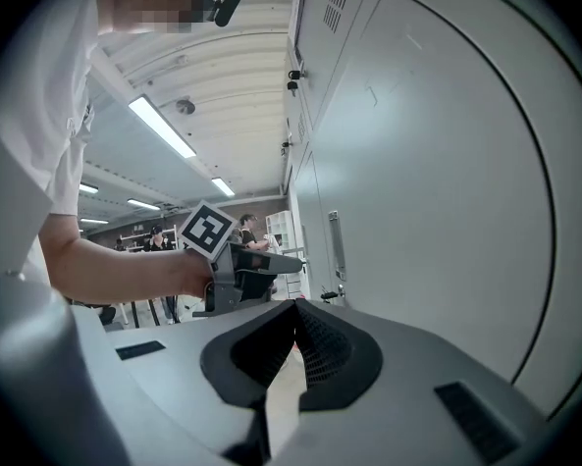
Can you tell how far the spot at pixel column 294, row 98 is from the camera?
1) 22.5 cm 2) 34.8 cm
2
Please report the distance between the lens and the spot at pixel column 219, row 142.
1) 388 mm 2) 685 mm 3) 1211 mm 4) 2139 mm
4
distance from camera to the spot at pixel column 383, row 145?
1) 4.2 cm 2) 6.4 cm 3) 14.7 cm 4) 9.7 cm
4
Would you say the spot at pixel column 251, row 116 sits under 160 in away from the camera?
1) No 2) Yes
2
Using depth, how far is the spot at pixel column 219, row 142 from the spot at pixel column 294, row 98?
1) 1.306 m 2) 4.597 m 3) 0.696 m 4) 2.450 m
4
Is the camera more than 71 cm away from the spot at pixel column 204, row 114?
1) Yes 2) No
1
